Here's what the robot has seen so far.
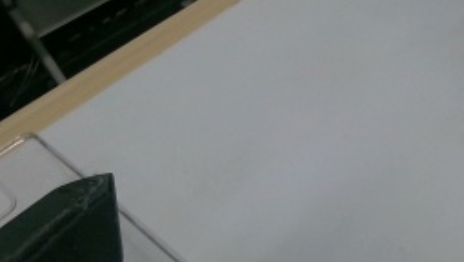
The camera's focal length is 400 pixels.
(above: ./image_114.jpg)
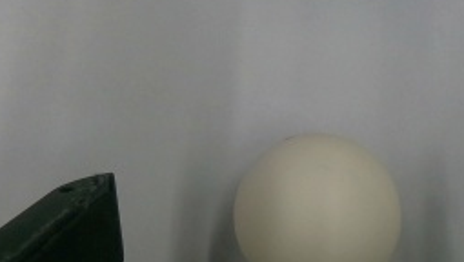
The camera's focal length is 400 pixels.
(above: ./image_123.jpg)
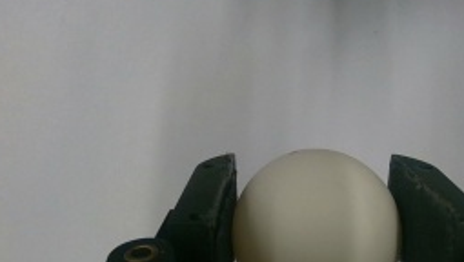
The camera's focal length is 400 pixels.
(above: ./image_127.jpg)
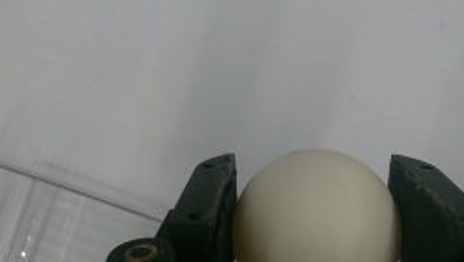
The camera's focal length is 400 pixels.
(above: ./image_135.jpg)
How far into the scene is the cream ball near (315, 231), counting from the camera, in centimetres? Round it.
7 centimetres
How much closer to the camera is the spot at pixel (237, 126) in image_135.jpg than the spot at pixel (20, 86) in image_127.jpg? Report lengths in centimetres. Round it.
11 centimetres
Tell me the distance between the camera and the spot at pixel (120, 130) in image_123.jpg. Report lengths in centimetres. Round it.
14 centimetres
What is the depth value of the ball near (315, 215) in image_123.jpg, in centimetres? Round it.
8 centimetres
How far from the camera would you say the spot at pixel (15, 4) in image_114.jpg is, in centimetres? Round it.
160 centimetres
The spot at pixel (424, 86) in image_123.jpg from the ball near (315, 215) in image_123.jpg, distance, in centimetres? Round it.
7 centimetres
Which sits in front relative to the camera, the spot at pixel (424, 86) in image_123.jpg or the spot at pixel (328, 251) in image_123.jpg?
The spot at pixel (328, 251) in image_123.jpg
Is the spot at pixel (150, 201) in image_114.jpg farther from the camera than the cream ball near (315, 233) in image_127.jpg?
Yes
